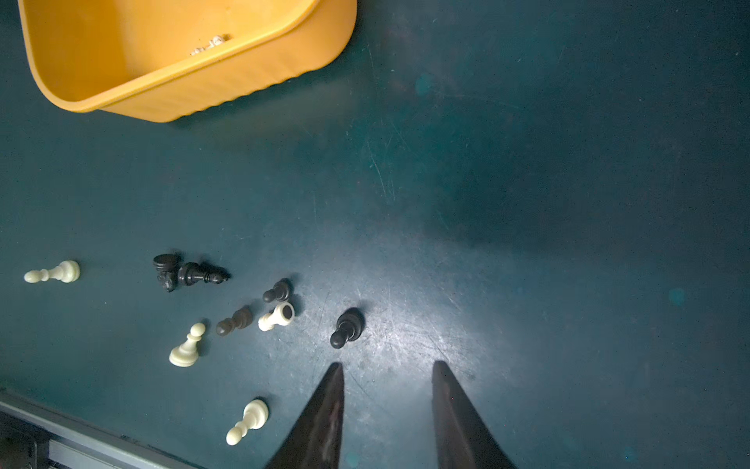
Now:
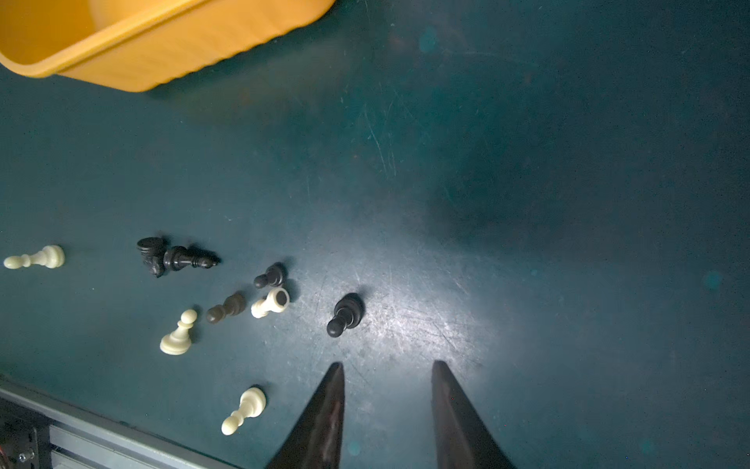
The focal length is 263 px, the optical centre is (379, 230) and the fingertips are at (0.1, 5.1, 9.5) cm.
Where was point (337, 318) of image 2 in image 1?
[339, 330]
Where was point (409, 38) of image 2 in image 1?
[407, 82]
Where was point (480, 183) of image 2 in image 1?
[470, 209]
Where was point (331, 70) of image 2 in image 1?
[338, 107]
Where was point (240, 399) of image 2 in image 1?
[243, 411]
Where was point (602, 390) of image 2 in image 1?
[585, 399]
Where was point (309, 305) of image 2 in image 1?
[313, 319]
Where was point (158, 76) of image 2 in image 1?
[183, 109]
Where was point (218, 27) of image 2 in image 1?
[242, 72]
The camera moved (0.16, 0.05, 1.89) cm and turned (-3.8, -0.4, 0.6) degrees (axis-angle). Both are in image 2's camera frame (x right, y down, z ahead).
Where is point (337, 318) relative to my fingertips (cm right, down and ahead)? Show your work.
Same point in image 1: (339, 330)
Lens distortion: small
Without the rotation = (339, 330) rotated by (3.8, 0.4, -0.6) degrees = (343, 311)
Parallax in y = 311 − 318 = -7 px, too small to triangulate
Depth by eye ≈ 17.9 cm
Right of the camera ≈ -2.9 cm
Down from the camera ≈ 5.6 cm
From the fingertips = (right, down, depth) − fingertips = (-2.9, 5.6, 17.9) − (0.1, 5.1, 9.5) = (-3.0, 0.5, 8.4) cm
Would the fingertips close on that exact spot? no
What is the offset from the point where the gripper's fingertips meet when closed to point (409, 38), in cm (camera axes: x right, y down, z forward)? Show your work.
Same point in image 1: (407, 82)
Lens distortion: small
Without the rotation = (407, 82) rotated by (3.8, 0.4, -0.6) degrees = (408, 58)
Parallax in y = 58 − 38 = 20 px
Pixels from centre = 58 − 230 = -172 px
Depth = (focal length × move down − pixels from centre × move ahead) ÷ parallax = (263 × 0.05 − (-172) × 1.89) ÷ 20 = (13.15 − (-325.08)) ÷ 20 = 338.23 ÷ 20 = 16.9 cm
Right of the camera ≈ 1.9 cm
Down from the camera ≈ -11.5 cm
From the fingertips = (right, down, depth) − fingertips = (1.9, -11.5, 16.9) − (0.1, 5.1, 9.5) = (1.8, -16.6, 7.4) cm
Would the fingertips close on that exact spot? no
